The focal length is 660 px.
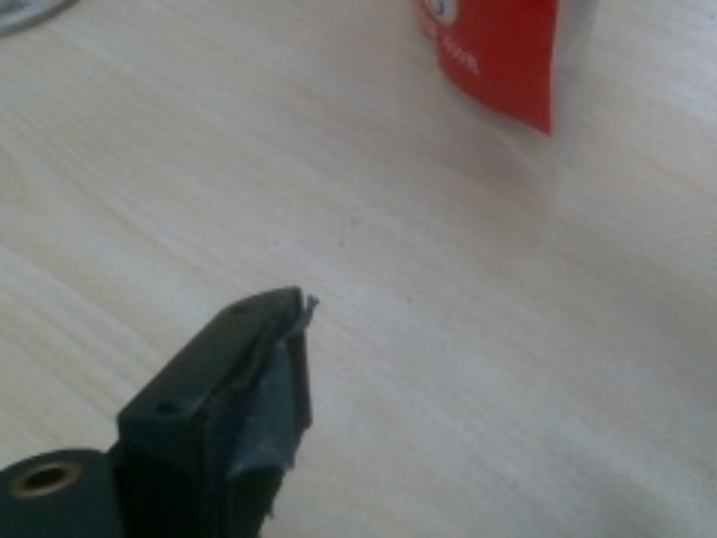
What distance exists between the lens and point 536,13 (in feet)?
0.450

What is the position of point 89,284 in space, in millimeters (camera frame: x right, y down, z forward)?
(-64, 4, 172)

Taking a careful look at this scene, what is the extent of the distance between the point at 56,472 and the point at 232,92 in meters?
0.154

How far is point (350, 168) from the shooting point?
0.180 meters

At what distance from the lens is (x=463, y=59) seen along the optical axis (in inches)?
6.55

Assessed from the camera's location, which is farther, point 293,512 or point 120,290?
point 120,290

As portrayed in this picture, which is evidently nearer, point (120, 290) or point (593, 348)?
point (593, 348)

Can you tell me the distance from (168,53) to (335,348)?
0.387 ft

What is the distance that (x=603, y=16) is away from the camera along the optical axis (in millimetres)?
202

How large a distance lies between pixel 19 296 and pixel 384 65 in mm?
115

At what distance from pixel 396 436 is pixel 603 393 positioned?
45 mm

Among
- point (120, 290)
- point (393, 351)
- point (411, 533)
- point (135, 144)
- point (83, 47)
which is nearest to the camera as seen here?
point (411, 533)

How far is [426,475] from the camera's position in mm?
132

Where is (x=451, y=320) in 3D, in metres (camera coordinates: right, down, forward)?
(0.022, 0.012, 0.151)

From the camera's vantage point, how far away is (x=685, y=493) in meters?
0.121

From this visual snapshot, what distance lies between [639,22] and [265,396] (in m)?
0.180

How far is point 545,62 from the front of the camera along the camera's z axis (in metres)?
0.145

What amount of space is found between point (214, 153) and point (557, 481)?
0.125 metres

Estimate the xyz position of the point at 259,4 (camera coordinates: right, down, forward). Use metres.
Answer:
(-0.031, -0.086, 0.224)

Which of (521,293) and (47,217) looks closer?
(521,293)

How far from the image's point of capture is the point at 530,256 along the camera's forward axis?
15.7cm

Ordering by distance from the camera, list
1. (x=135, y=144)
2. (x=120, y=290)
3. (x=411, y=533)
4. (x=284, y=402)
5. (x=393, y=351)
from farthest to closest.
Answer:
(x=135, y=144) > (x=120, y=290) > (x=393, y=351) > (x=411, y=533) > (x=284, y=402)

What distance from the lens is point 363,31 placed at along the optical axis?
0.691 ft
